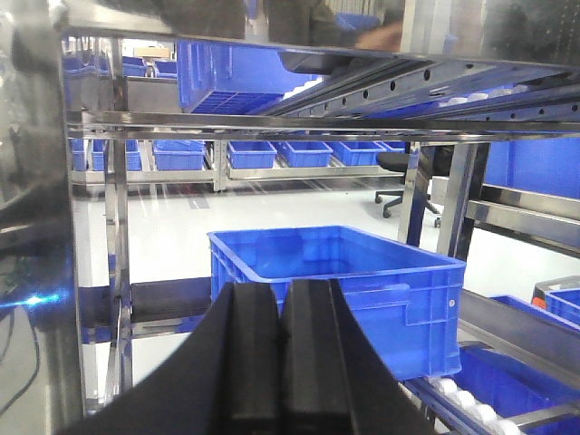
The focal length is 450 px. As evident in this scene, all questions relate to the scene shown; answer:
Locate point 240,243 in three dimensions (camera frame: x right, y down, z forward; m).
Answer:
(-0.091, 0.100, 0.962)

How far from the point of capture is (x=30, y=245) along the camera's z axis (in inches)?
9.35

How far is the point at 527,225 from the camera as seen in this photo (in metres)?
0.95

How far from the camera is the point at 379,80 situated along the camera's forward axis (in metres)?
0.44

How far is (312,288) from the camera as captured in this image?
0.364 feet

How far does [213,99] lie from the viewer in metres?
0.62

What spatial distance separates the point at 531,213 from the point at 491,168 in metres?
0.23

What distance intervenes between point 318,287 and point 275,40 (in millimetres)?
150

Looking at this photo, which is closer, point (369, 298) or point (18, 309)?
point (18, 309)

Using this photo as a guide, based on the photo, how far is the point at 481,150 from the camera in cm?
103.1

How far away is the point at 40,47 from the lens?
21.5 centimetres

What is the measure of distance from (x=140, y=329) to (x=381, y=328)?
1.686 feet

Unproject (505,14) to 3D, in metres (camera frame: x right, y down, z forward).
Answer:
(0.121, -0.099, 0.246)

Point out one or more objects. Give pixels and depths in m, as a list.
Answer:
- open-topped blue plastic bin (362, 291): 0.602 m

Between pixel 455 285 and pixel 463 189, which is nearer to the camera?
pixel 455 285

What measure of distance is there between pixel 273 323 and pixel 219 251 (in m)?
0.75

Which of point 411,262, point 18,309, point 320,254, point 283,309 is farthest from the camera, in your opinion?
point 320,254

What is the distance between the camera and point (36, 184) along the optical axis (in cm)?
23.6
